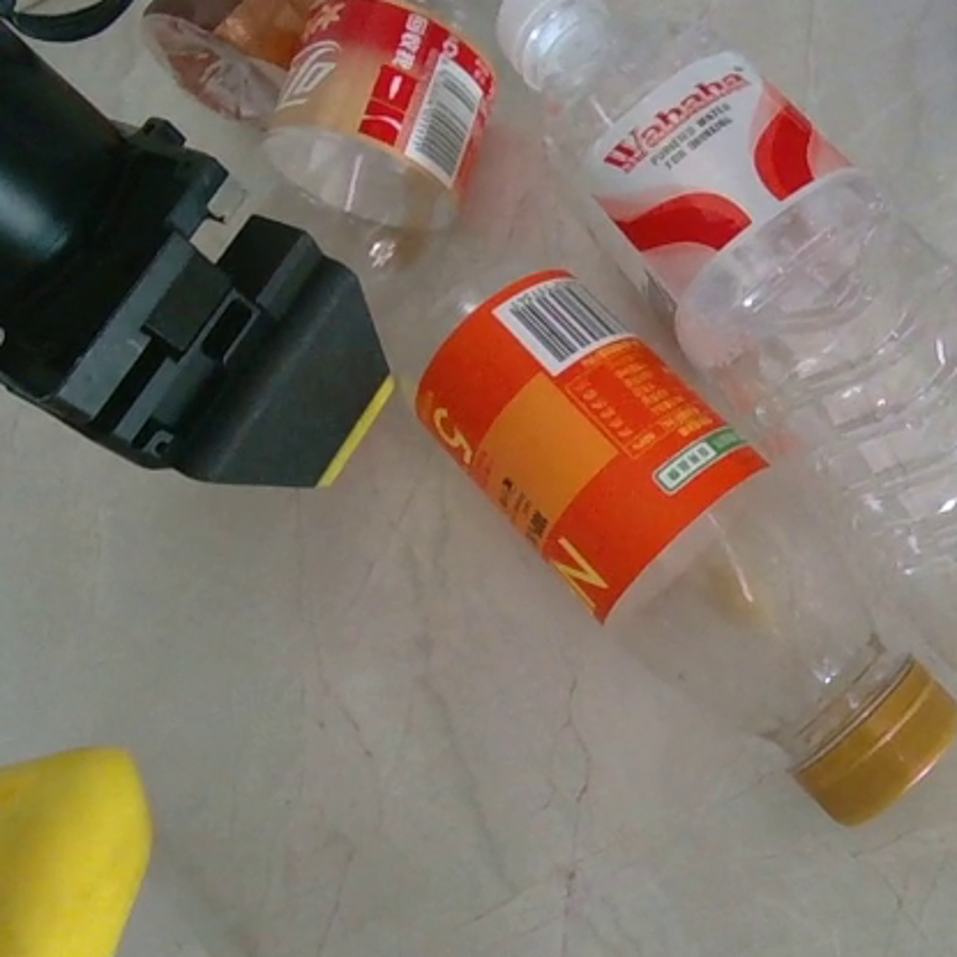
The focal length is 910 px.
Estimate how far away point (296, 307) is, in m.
0.203
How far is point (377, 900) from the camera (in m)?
0.259
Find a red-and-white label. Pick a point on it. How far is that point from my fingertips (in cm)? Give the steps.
Where the fingertips would meet: at (598, 797), depth ≈ 9.3 cm
Red-and-white label: at (709, 157), depth ≈ 21.5 cm
Forward = object depth - fingertip depth = 21.5 - 9.3 = 12.2 cm
Right of the fingertips ≈ 2.7 cm
Down from the fingertips ≈ -10.6 cm
Total distance = √(forward² + right² + down²) = √(12.2² + 2.7² + (-10.6)²) = 16.4 cm
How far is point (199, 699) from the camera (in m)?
0.290
